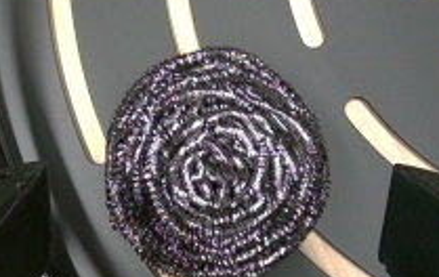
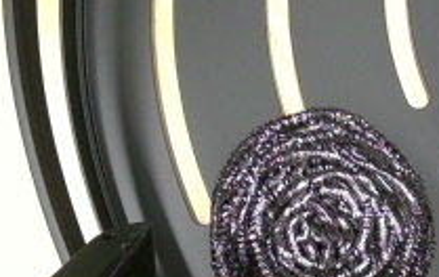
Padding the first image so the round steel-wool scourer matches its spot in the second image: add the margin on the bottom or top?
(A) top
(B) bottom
A
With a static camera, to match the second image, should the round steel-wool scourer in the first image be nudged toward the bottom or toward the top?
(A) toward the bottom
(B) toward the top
A
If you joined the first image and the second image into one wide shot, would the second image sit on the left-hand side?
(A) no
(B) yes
B
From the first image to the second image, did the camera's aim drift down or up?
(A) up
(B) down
A
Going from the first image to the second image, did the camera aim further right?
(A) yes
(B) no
B
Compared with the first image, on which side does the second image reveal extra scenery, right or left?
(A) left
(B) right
A
